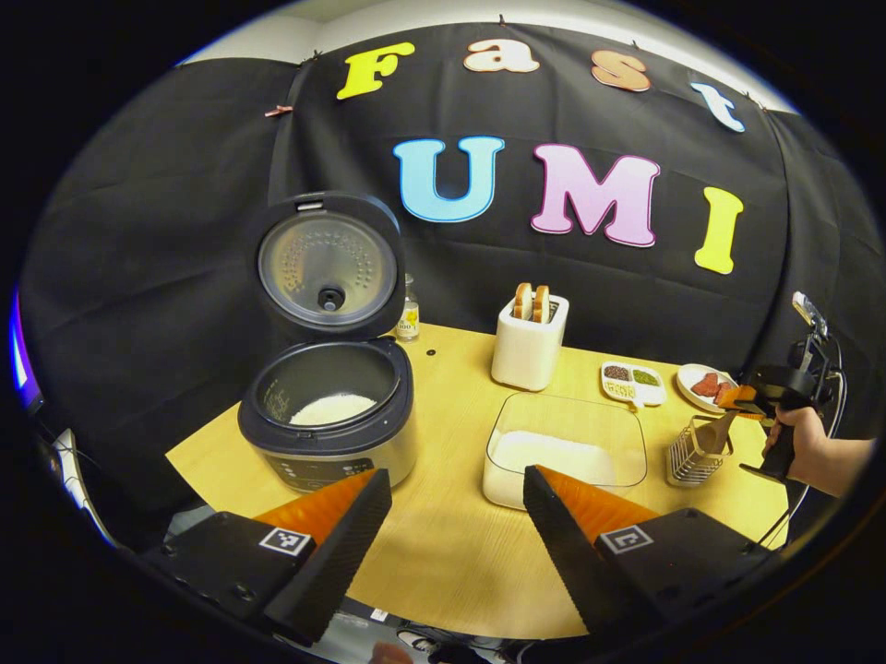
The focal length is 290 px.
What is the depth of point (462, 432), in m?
0.471
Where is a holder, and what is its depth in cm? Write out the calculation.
Pixel: (527, 347)
Edge pixels: (495, 333), (560, 346)
Size in the image = sqrt((560 - 495)^2 + (346 - 333)^2) = 66 px
Physical size ≈ 13.0 cm
Distance from the camera = focal length * physical size / size in the image = 290 * 13.0 / 66 = 57.1 cm
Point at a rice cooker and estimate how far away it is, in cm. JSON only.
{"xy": [327, 407], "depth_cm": 43.4}
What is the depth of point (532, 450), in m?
0.399
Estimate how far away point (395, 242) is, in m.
0.353
